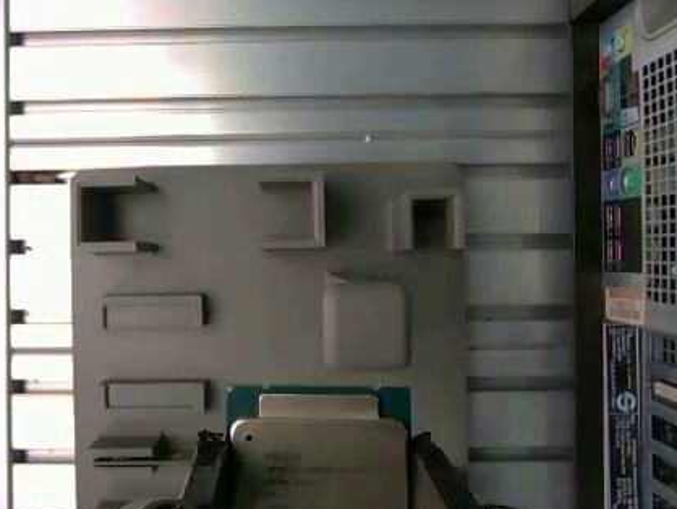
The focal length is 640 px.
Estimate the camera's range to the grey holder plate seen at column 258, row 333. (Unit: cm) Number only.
35.3
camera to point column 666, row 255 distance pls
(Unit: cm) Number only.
30.0
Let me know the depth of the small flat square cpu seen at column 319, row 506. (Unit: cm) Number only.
15.1
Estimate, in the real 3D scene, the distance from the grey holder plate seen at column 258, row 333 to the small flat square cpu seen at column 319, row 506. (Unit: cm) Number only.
20.6
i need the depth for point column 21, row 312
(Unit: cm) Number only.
35.5
